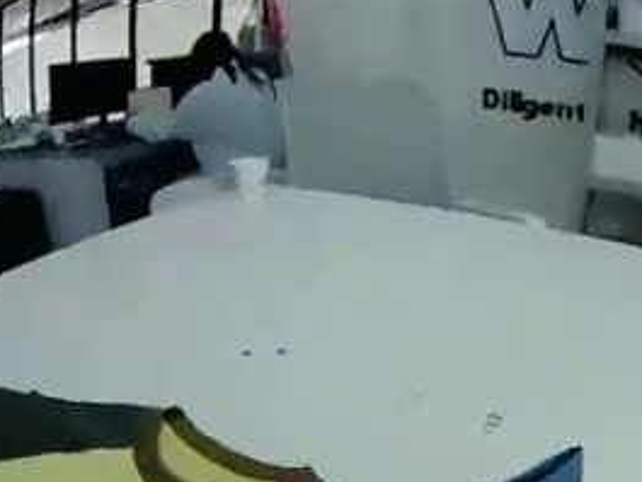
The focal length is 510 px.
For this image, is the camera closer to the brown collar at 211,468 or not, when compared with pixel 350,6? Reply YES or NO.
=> YES
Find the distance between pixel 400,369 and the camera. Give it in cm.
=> I'd estimate 43.4 centimeters.
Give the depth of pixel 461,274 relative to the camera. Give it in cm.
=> I'd say 64.0 centimeters.
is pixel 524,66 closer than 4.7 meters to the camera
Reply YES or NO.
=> YES
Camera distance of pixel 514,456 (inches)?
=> It's about 12.5 inches away.
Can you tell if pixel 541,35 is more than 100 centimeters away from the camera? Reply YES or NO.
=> YES
